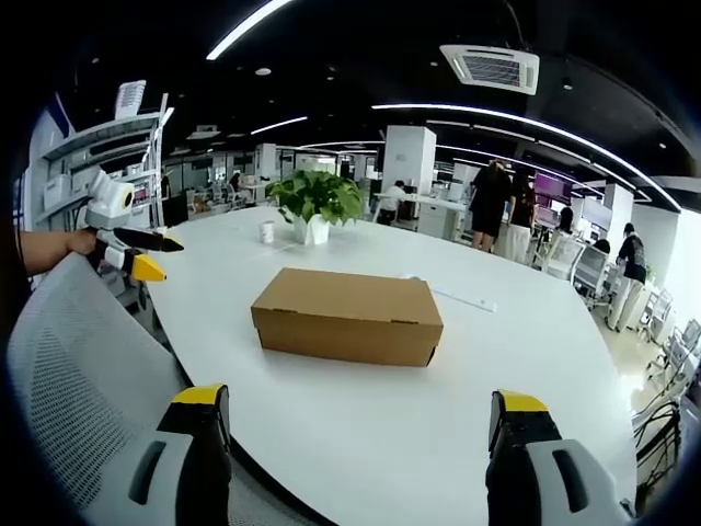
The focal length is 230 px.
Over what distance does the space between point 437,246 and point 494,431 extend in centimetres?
104.6

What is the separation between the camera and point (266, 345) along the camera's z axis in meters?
0.368

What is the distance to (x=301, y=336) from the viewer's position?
35.0cm

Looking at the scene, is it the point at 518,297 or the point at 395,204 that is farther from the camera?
the point at 395,204

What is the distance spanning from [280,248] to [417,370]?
691 millimetres

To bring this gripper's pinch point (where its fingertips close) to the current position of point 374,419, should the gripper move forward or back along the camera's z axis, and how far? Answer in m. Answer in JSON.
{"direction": "forward", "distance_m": 0.142}

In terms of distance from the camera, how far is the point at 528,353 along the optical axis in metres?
0.383

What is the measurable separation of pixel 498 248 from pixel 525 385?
2.753 m

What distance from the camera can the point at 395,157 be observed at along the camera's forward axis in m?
5.199

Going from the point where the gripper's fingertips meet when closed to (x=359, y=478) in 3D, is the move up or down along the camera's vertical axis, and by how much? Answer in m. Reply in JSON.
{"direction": "down", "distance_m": 0.165}

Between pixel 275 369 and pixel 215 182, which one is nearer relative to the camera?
pixel 275 369

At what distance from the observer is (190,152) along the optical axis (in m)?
4.422

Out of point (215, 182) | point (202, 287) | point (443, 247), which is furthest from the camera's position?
point (215, 182)

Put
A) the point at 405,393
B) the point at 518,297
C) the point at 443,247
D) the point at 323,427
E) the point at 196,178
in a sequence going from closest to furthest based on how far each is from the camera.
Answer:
the point at 323,427, the point at 405,393, the point at 518,297, the point at 443,247, the point at 196,178

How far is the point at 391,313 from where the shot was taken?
33.9 cm

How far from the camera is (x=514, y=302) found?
0.584m

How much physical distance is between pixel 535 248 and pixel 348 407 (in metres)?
3.801

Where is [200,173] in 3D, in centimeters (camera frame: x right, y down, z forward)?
(-445.6, -306.0, 490.2)

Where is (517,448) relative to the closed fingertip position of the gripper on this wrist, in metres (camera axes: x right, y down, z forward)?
(0.043, 0.002, -0.079)

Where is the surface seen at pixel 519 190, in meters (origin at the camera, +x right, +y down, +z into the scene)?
(1.964, -1.118, 2.160)

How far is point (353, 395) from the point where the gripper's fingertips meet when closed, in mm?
209

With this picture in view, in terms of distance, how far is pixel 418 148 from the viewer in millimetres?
4909

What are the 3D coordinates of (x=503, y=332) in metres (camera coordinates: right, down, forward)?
(0.334, 0.117, 0.451)

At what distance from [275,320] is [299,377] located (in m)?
0.096

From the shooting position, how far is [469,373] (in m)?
0.346

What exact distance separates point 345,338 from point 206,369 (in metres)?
0.243
